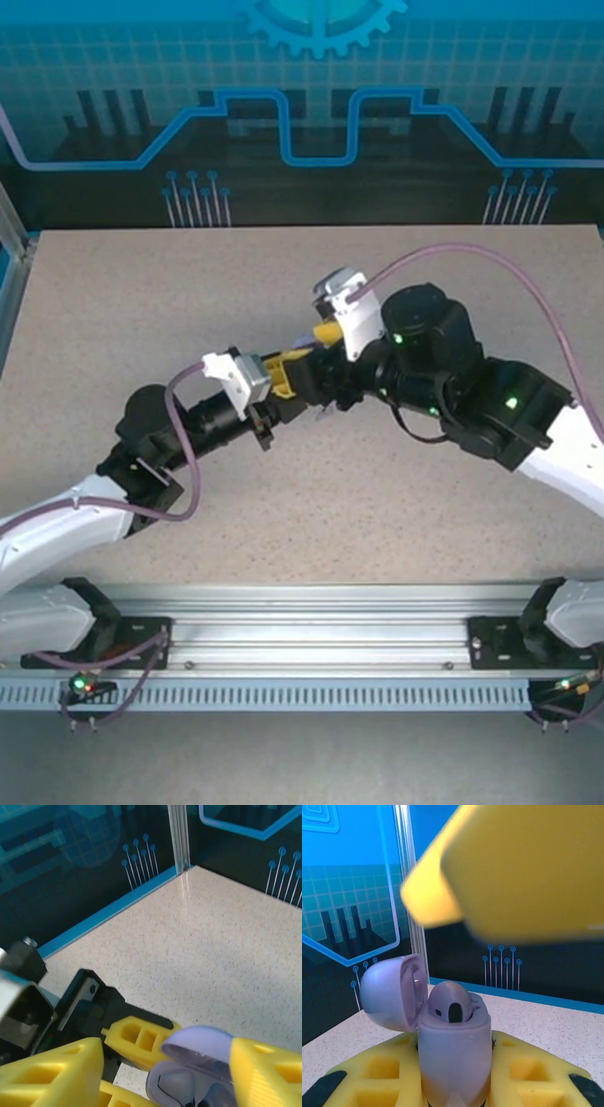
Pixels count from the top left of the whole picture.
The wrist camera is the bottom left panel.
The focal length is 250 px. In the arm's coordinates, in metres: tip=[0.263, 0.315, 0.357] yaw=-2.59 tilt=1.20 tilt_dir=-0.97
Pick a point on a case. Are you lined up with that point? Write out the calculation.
Case: pixel (177, 1090)
Going straight down, the gripper lands at: (174, 1074)
Offset right in the image ≈ 0.001 m
Offset up in the image ≈ -0.006 m
Image right, in the arm's axes = (cos(yaw), sin(yaw)) = (cos(-2.59), sin(-2.59)) = (-0.852, -0.524)
Image up, in the arm's axes = (-sin(yaw), cos(yaw)) = (0.524, -0.852)
Move = offset right * image right + offset up * image up = 0.001 * (-0.852, -0.524) + (-0.006) * (0.524, -0.852) = (-0.004, 0.005) m
Goal = tip + move = (0.263, 0.315) + (-0.004, 0.005) = (0.259, 0.320) m
Length of the move = sqrt((-0.004)^2 + 0.005^2) = 0.006 m
Lined up (within 0.02 m)? 0.006 < 0.02, so yes
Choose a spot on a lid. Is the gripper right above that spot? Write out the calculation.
Lid: pixel (203, 1044)
Going straight down, the gripper lands at: (174, 1074)
Offset right in the image ≈ 0.014 m
Offset up in the image ≈ 0.008 m
Image right, in the arm's axes = (cos(yaw), sin(yaw)) = (cos(-2.59), sin(-2.59)) = (-0.852, -0.524)
Image up, in the arm's axes = (-sin(yaw), cos(yaw)) = (0.524, -0.852)
Move = offset right * image right + offset up * image up = 0.014 * (-0.852, -0.524) + 0.008 * (0.524, -0.852) = (-0.008, -0.014) m
Goal = tip + move = (0.263, 0.315) + (-0.008, -0.014) = (0.255, 0.301) m
Length of the move = sqrt((-0.008)^2 + (-0.014)^2) = 0.016 m
Lined up (within 0.02 m)? 0.016 < 0.02, so yes
